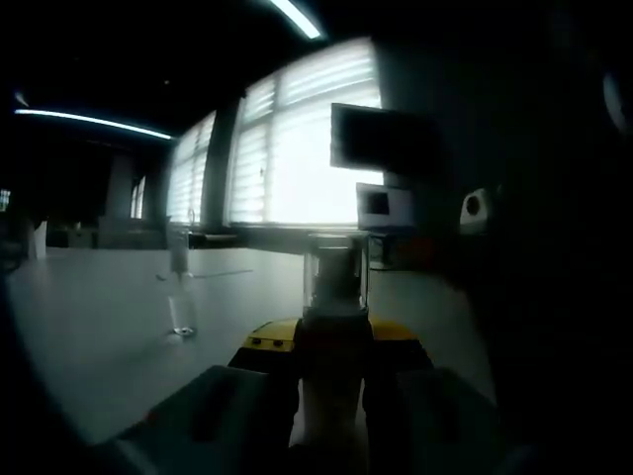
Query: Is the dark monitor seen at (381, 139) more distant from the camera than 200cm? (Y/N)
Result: N
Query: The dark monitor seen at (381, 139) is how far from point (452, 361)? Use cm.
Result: Straight line: 104.6cm.
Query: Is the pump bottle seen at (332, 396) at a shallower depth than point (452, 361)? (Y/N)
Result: Y
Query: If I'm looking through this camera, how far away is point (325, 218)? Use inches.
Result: About 61.2in.
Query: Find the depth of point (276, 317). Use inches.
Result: 11.0in or so.
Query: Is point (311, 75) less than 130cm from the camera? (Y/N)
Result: N
